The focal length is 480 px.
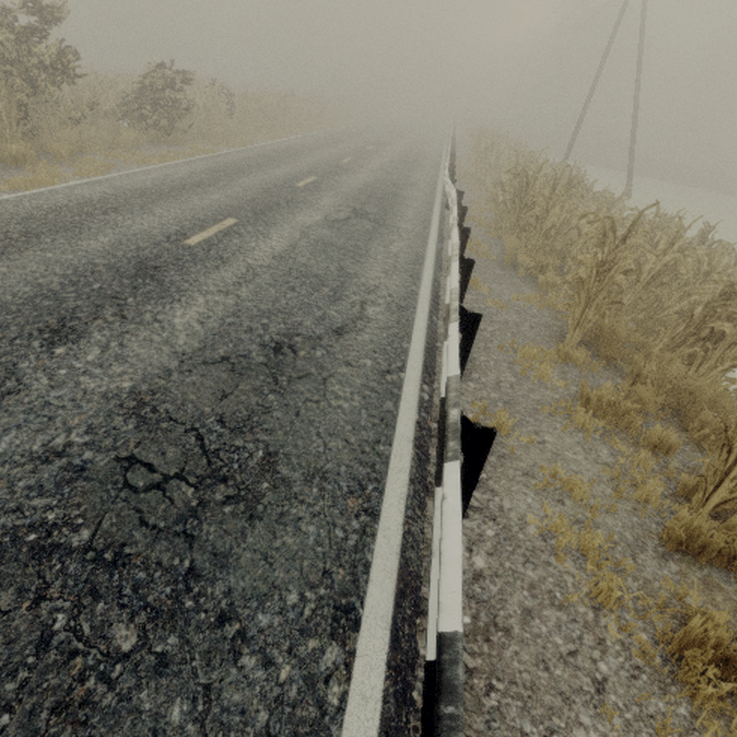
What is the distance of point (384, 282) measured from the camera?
7.39 meters

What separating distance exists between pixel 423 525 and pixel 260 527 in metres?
1.21

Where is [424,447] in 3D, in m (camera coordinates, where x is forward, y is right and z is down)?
(4.37, 0.49, 0.68)

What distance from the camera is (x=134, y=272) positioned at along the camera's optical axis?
227 inches

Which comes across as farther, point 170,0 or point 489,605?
point 170,0

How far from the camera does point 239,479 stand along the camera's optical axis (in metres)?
3.41

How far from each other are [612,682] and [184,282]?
547cm

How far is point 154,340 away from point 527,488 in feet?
12.1

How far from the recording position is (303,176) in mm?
13209

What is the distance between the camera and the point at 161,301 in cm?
528

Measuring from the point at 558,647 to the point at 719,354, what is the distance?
5007 mm

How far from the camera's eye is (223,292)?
5.80m

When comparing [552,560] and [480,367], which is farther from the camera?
[480,367]

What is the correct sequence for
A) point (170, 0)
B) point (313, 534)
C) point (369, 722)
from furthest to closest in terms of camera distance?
point (170, 0) > point (313, 534) > point (369, 722)

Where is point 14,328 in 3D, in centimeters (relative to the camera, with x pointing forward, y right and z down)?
(426, -329, -38)

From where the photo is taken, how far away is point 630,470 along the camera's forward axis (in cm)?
482

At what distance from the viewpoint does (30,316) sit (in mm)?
4482

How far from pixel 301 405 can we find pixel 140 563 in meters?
1.87

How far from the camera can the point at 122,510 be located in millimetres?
2965

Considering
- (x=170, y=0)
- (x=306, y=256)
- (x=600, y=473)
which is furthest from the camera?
(x=170, y=0)

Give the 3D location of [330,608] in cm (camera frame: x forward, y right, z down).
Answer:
(283, -23, 134)
